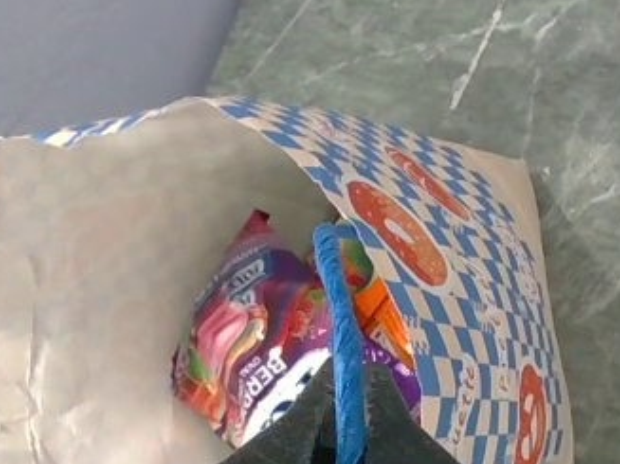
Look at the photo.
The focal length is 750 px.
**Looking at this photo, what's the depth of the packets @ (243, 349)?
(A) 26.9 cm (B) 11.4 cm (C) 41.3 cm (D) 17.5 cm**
C

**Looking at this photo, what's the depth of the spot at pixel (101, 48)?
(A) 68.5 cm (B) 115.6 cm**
A

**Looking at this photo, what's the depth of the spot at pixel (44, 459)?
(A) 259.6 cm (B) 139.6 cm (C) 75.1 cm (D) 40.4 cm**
D

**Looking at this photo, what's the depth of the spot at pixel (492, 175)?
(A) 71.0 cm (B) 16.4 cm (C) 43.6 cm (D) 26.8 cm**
C

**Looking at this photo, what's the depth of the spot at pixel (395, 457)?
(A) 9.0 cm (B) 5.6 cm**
A

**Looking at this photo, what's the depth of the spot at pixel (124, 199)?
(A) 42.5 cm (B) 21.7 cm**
A

